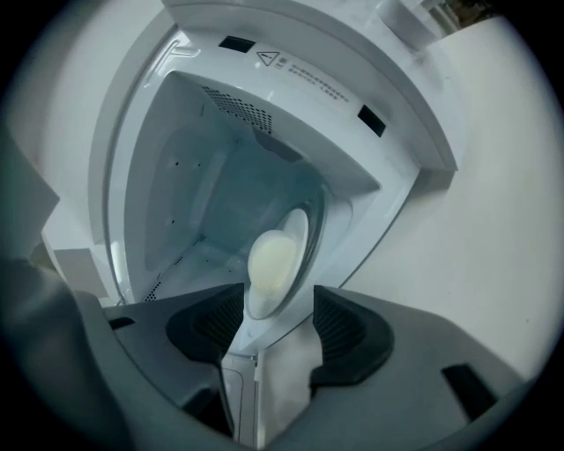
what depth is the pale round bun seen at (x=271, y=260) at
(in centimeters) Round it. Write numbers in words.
fifteen centimetres
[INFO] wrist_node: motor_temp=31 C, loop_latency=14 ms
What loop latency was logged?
The logged loop latency was 14 ms.
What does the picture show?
A two-fingered gripper is in front of an open white microwave that holds a pale round item on a white plate.
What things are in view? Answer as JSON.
["open microwave", "white plate", "pale round item", "gripper fingers", "warning label"]
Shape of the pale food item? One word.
Round
